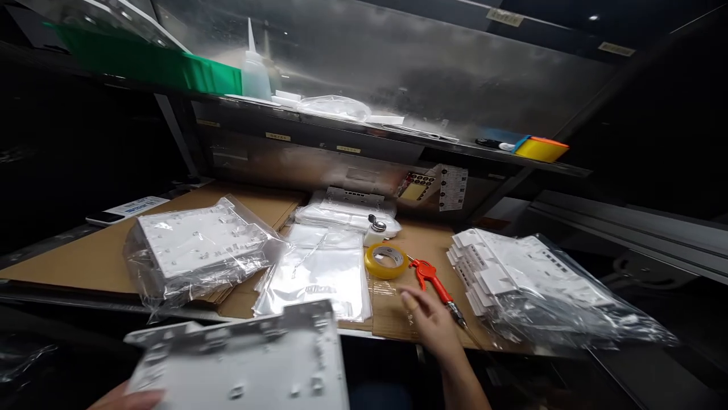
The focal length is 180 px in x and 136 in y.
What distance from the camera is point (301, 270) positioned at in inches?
16.39

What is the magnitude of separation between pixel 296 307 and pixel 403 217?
59.7 centimetres

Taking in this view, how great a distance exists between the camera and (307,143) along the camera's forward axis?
0.569 m

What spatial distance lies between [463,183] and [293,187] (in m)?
0.615

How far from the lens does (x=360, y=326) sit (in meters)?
0.341

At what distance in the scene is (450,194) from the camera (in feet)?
2.074

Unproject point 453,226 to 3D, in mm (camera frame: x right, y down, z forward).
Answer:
(400, 114, 773)

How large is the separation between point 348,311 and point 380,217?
1.140ft

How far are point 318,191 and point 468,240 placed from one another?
542 millimetres

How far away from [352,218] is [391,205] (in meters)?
0.222

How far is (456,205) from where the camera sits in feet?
2.140

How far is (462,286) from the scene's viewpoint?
47.1cm

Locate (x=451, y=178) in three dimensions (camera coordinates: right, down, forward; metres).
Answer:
(0.309, -0.125, 0.610)

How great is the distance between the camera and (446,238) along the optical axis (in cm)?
66.4

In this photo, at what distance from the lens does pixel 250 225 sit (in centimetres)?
39.2

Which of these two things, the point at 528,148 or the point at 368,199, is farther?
the point at 368,199

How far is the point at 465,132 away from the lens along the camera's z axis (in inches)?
20.91

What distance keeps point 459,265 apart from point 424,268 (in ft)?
0.402

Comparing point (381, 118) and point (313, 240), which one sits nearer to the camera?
point (381, 118)

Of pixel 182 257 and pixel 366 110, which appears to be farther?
pixel 366 110

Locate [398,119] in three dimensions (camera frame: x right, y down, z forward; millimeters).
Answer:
(97, -298, 460)

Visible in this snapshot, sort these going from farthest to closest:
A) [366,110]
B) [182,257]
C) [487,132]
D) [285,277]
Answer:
[487,132]
[366,110]
[285,277]
[182,257]

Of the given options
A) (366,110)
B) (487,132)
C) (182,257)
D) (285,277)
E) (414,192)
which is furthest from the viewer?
(414,192)
